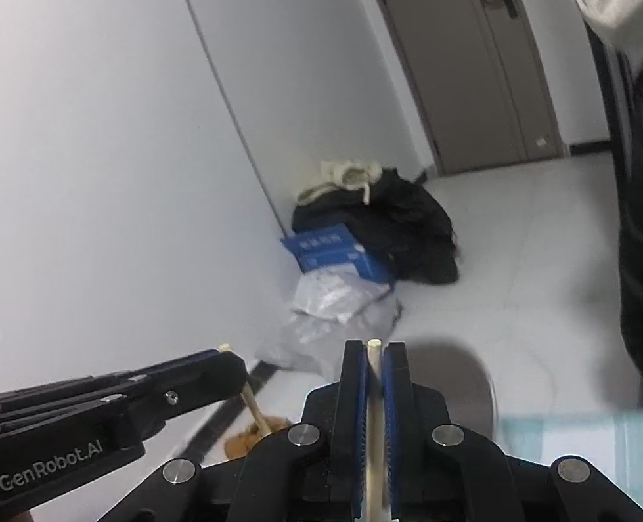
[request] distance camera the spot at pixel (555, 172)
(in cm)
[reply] 194.6 centimetres.
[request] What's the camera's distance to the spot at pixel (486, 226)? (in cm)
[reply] 172.8 centimetres.
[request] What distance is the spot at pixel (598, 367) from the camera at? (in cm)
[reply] 80.9 centimetres.
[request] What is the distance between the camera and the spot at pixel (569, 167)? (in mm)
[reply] 1927 millimetres.
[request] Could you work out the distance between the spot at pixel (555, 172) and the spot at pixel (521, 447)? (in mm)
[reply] 2061 millimetres.
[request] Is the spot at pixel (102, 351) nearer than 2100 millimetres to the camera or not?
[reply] Yep.
